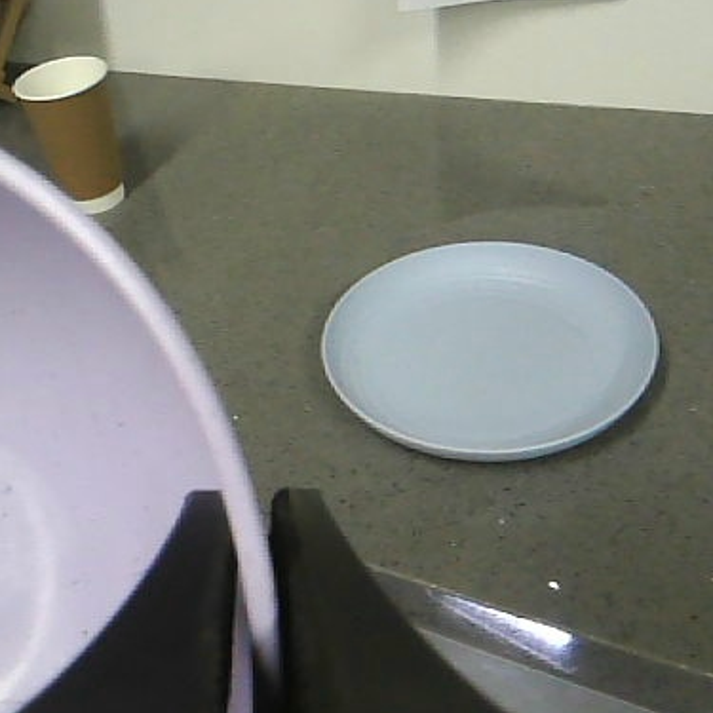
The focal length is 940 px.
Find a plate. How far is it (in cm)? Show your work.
Location: (476, 352)
Opposite edges: (322, 351), (658, 351)
Apparent size = 658 − 322 = 336 px
Actual size ≈ 22.6 cm
Depth = focal length × actual size / apparent size = 940 × 22.6 / 336 = 63.2 cm
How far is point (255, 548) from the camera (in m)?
0.10
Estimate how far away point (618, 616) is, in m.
0.51
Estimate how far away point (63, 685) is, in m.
0.07
